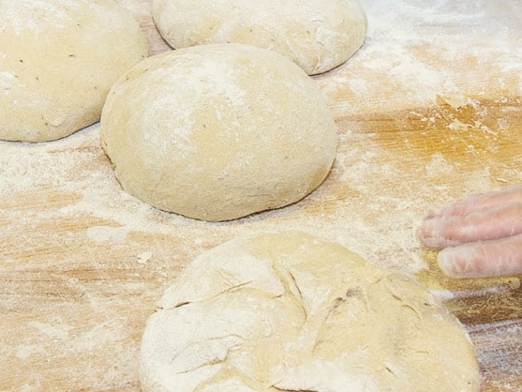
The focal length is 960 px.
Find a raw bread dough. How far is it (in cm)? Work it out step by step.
Position in the image: (293, 364)
Endpoints: (141, 386), (468, 336)
Apparent size = √((468 - 141)² + (386 - 336)²) = 331 px
Actual size ≈ 21.5 cm
Distance = focal length × actual size / apparent size = 960 × 21.5 / 331 = 62.4 cm
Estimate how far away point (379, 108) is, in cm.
87.1
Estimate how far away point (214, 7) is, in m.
0.87
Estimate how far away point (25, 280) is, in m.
0.74
